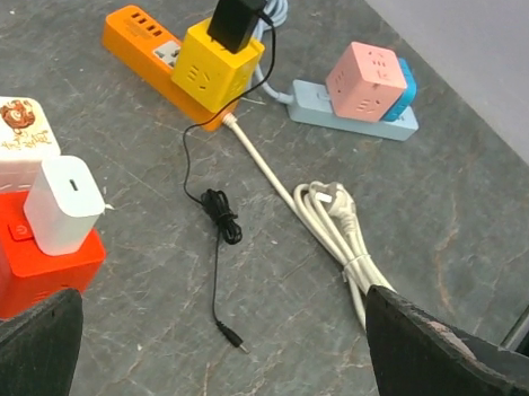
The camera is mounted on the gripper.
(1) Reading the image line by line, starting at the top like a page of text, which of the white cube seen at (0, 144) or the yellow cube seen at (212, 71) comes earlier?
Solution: The yellow cube
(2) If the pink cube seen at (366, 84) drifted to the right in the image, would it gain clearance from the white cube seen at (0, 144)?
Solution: Yes
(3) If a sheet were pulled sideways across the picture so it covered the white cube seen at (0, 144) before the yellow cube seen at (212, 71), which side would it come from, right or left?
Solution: Left
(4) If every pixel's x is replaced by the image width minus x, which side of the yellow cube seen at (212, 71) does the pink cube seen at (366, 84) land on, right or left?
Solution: Left
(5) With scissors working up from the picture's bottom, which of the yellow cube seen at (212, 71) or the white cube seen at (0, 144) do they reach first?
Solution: The white cube
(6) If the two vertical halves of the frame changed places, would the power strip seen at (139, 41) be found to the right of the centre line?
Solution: Yes
